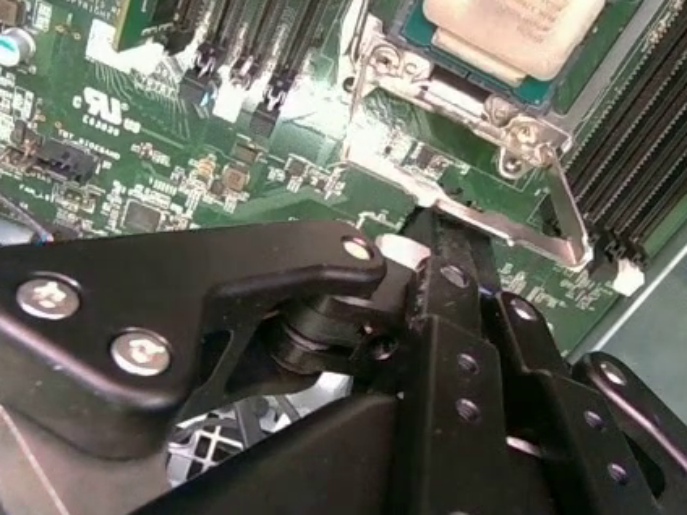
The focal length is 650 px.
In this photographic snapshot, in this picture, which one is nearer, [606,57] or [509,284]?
[606,57]

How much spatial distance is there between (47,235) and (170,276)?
0.471ft

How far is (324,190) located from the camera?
21.1cm

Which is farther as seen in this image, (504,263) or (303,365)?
(504,263)

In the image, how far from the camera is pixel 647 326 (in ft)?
0.68

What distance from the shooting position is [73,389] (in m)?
0.07

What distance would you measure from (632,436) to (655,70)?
119 mm

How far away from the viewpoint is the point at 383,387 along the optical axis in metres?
0.10

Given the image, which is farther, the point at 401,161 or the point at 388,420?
the point at 401,161

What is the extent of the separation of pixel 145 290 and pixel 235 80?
111 mm

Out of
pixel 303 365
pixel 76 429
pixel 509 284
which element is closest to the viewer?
pixel 76 429

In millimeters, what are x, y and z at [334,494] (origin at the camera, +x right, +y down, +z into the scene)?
(-1, 25, 68)

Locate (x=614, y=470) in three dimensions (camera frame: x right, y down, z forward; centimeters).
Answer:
(3.6, 2.9, 8.3)

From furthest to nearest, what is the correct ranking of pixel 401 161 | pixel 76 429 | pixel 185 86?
pixel 401 161
pixel 185 86
pixel 76 429

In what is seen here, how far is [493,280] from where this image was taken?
13.5 centimetres

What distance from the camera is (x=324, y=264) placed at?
105mm

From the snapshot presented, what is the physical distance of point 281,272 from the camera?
9.8 cm

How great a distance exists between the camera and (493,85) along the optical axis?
0.594 ft

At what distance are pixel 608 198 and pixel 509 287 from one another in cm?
4.7

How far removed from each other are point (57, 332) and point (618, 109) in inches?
6.62

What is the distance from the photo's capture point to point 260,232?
10.5cm

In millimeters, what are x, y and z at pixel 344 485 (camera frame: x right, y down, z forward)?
(0, 25, 70)

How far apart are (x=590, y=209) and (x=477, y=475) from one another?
0.496 ft
